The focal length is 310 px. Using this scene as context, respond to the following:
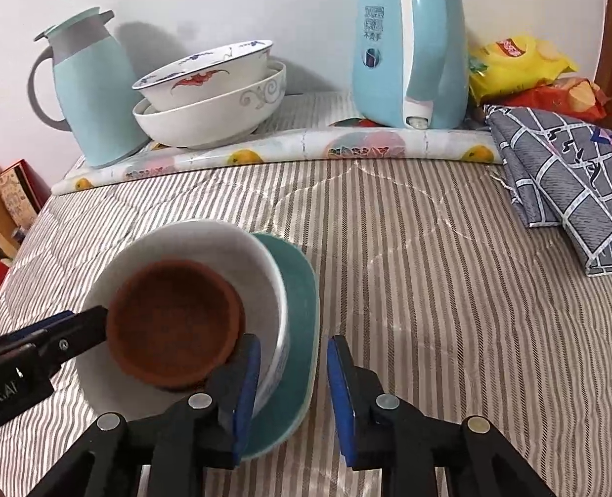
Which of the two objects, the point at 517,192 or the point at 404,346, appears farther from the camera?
the point at 517,192

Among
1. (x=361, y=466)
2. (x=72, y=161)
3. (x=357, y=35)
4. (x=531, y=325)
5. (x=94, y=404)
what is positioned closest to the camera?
(x=361, y=466)

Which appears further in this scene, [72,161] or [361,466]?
[72,161]

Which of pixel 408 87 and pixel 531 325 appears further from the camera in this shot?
pixel 408 87

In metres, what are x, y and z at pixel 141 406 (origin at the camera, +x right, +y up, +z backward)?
(-0.088, -0.084, -0.129)

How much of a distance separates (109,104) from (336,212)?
0.343 metres

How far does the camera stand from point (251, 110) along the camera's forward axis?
0.961ft

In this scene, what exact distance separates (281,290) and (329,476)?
0.116m

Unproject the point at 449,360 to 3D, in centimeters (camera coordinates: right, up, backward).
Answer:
(9.5, -7.2, -17.5)

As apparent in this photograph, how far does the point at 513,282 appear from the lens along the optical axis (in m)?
0.202

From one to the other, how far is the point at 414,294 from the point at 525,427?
0.424 feet

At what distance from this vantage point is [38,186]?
1.843ft

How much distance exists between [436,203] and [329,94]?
258 mm

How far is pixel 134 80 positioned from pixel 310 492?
506mm

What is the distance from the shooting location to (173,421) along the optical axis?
0.210 feet

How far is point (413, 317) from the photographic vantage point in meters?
0.196

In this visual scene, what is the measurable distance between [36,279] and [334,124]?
0.422 meters

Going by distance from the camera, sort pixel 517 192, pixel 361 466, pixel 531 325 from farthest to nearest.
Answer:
pixel 517 192 → pixel 531 325 → pixel 361 466

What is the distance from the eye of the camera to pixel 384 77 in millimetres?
282

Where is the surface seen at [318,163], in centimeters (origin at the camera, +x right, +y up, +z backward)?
(1.3, 8.9, -30.9)

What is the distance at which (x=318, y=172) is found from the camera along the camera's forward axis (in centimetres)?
29.9

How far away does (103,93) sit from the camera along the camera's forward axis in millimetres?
307

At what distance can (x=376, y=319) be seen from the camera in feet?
0.654
